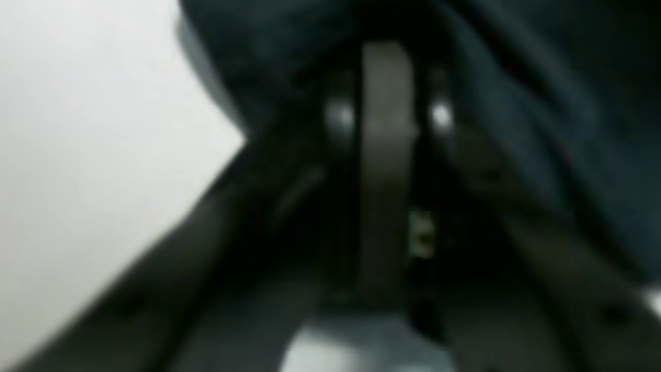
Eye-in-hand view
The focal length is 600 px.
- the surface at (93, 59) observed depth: 113 mm
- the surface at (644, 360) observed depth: 57 mm
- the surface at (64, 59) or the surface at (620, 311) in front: the surface at (620, 311)
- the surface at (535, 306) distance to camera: 66 mm
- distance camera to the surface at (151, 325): 64 mm
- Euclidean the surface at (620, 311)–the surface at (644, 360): 7 mm
